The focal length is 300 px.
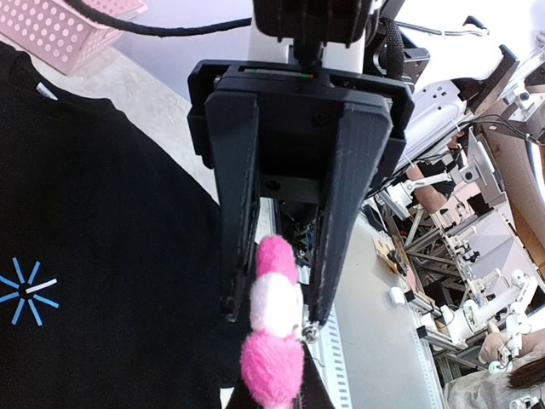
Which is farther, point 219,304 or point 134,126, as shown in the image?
point 134,126

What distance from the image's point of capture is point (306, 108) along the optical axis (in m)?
0.120

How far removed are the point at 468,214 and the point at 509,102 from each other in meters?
3.185

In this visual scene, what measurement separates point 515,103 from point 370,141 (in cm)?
78.7

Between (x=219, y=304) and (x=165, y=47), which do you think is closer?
(x=219, y=304)

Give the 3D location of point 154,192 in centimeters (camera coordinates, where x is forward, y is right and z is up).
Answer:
(31.2, -13.0, 1.4)

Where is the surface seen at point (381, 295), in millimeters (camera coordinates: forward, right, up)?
(626, 243, -202)

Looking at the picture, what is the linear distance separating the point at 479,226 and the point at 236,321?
12.496 ft

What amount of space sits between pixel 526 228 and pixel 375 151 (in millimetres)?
7630

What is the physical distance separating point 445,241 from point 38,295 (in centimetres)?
332.0

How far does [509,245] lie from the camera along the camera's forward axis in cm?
305.5

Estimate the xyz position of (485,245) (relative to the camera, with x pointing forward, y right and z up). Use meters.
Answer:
(3.179, 2.728, -0.524)

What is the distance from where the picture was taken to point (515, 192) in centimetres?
518.2

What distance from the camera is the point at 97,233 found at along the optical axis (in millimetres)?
232

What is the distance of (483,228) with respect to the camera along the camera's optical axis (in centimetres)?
310.3

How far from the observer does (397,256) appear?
82.2 cm

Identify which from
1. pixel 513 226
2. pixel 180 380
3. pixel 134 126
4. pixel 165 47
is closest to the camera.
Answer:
pixel 180 380

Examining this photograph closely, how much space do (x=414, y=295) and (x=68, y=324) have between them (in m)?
0.782

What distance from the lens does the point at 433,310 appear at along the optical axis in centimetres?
80.7

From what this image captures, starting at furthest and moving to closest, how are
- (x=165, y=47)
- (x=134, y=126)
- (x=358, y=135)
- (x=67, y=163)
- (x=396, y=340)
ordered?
(x=396, y=340), (x=165, y=47), (x=134, y=126), (x=67, y=163), (x=358, y=135)

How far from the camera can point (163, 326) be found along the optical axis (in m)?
0.232

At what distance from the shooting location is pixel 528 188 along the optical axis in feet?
14.711

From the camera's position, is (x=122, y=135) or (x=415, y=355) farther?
(x=415, y=355)
